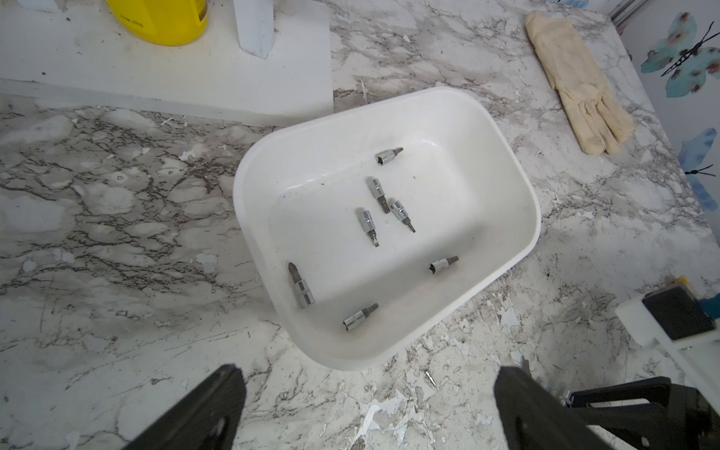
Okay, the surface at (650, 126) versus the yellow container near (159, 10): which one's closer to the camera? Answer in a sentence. That's the yellow container near (159, 10).
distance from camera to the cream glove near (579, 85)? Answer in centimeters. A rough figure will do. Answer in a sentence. It's roughly 42 centimeters from the lens.
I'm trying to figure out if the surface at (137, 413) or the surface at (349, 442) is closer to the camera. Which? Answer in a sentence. Pretty sure it's the surface at (137, 413).
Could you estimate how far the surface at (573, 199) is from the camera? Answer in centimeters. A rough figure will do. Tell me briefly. 36 centimeters, roughly.
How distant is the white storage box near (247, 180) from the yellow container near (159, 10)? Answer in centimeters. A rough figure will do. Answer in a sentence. My estimate is 15 centimeters.
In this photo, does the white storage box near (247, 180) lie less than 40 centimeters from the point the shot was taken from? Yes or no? Yes
